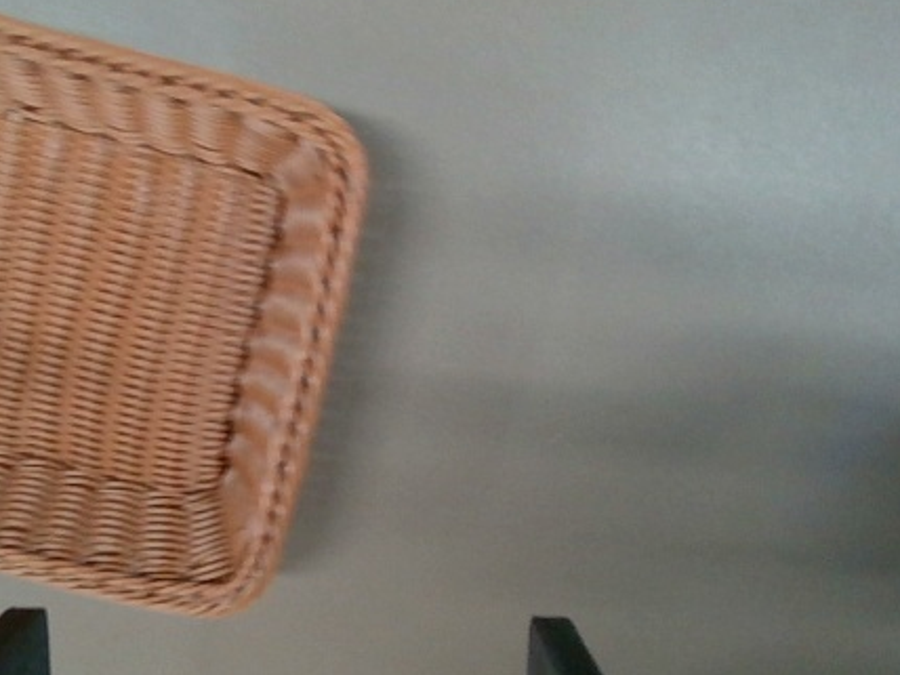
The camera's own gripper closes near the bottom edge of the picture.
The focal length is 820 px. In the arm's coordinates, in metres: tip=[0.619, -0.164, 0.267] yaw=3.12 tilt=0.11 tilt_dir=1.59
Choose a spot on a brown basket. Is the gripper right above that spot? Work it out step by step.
Brown basket: pixel (5, 278)
Spot straight below the gripper: (315, 399)
Offset right in the picture ≈ -0.158 m
Offset up in the picture ≈ 0.053 m
Picture right, in the arm's axes = (cos(yaw), sin(yaw)) = (cos(3.12), sin(3.12)) = (-1.000, 0.022)
Picture up, in the arm's axes = (-sin(yaw), cos(yaw)) = (-0.022, -1.000)
Move = offset right × picture right + offset up × picture up = -0.158 × (-1.000, 0.022) + 0.053 × (-0.022, -1.000) = (0.157, -0.056) m
New position = tip + move = (0.619, -0.164) + (0.157, -0.056) = (0.776, -0.220) m
Length of the move = √(0.157² + (-0.056)²) = 0.167 m
Lined up (within 0.02 m)? 0.167 ≥ 0.02, so no
